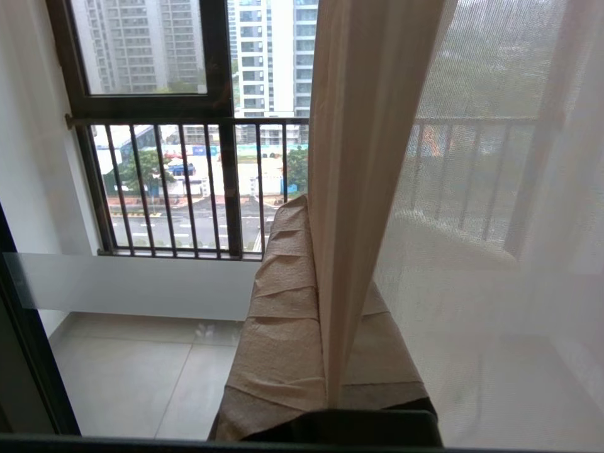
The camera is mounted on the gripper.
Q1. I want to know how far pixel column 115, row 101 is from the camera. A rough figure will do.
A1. 179 centimetres

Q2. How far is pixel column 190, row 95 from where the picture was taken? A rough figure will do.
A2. 176 centimetres

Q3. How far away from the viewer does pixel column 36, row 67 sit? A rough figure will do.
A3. 163 centimetres

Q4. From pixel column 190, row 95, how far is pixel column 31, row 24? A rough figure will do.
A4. 68 centimetres

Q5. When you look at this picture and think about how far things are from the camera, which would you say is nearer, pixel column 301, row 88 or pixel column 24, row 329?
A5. pixel column 24, row 329

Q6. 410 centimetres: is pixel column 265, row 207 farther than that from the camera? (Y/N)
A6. N

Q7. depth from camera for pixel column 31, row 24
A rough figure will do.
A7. 157 centimetres

